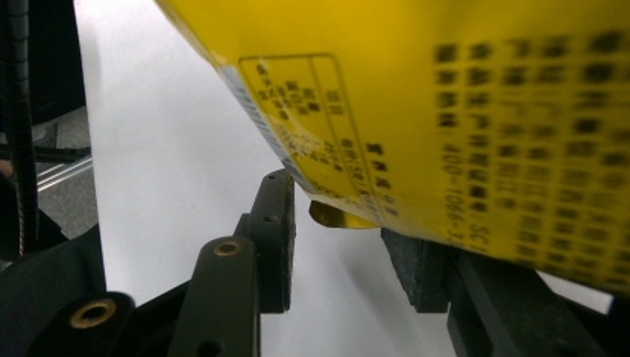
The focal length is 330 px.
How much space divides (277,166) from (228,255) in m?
0.10

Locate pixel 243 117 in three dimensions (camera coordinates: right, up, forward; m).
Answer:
(-0.040, 0.034, 0.184)

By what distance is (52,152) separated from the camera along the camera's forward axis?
3.588 feet

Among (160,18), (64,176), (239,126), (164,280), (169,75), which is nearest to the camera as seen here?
(164,280)

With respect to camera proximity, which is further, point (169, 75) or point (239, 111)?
point (169, 75)

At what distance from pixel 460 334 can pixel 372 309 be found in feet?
0.19

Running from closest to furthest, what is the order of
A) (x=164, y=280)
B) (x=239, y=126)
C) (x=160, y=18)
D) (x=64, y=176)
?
(x=164, y=280)
(x=239, y=126)
(x=160, y=18)
(x=64, y=176)

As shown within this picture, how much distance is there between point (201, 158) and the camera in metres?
0.17

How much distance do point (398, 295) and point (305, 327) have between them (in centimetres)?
3.6

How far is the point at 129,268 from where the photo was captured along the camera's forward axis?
15.0 cm

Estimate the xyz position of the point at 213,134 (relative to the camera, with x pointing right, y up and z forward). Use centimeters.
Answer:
(-5.6, 2.4, 18.2)

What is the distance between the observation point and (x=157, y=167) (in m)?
0.18

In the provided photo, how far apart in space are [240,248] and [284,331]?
69 millimetres

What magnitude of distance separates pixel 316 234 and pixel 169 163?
93 mm

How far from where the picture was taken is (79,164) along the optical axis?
112.5 cm

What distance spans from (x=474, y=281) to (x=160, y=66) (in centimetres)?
23.1

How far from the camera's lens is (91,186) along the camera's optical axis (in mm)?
1095

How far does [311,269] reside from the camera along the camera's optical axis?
0.438 feet

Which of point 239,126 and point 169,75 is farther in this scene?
point 169,75

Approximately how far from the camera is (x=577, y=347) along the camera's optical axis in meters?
0.05

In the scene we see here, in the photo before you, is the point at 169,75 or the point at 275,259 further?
the point at 169,75

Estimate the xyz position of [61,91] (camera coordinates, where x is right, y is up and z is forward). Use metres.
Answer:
(-0.805, 0.275, 1.036)

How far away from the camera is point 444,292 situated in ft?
0.25
